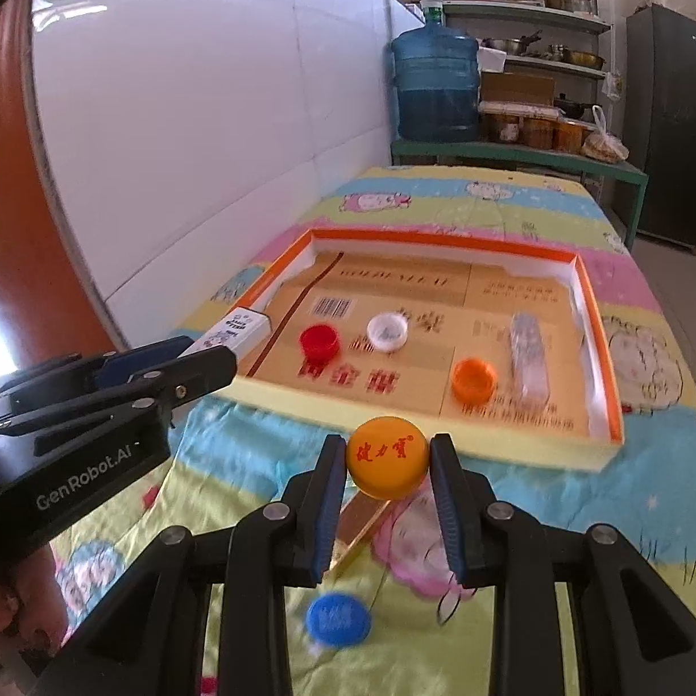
### Sorting items by how far they are from the camera, closest first, does the blue cap seen at column 336, row 619 come after the orange cap seen at column 473, row 379?
no

### Which half of the frame is the worse place to drop a tool that must not touch the part of the cartoon-print cloth seen at column 649, row 496, right or left?
right

### Suppose a robot drags the cartoon-print cloth seen at column 649, row 496 a little to the right. Relative to the image, is that toward the centre or away from the centre?
away from the centre

### Suppose someone stood far beyond both objects, looking straight back toward the camera. Which would be farther from them, the yellow-orange cap seen at column 387, row 456 or the orange cap seen at column 473, row 379?
the yellow-orange cap

### Is the orange cap seen at column 473, row 379 lost if only the right half of the frame is kept?
no

### If your eyes travel up the frame, which of the blue cap seen at column 336, row 619 or the white cap seen at column 387, row 331 is the final one they meet?
the white cap

